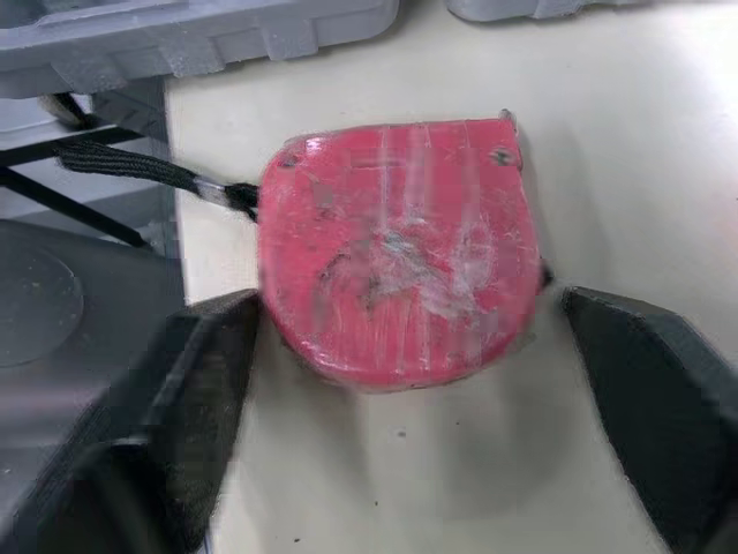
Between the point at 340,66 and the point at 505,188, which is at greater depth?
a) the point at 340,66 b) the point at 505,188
a
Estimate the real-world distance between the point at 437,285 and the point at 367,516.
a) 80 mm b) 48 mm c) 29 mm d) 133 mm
b
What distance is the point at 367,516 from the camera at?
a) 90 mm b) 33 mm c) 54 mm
a
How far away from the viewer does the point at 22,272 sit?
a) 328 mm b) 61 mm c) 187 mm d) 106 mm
c
